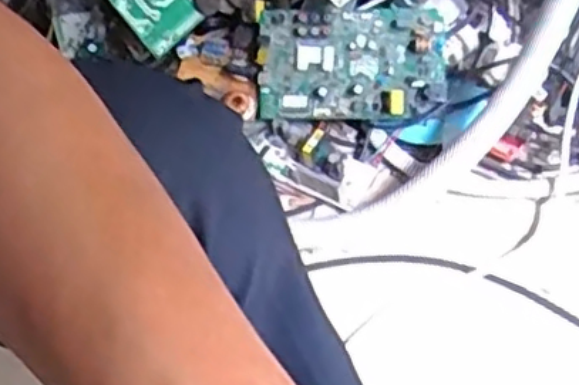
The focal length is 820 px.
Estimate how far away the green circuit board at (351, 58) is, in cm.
93.7
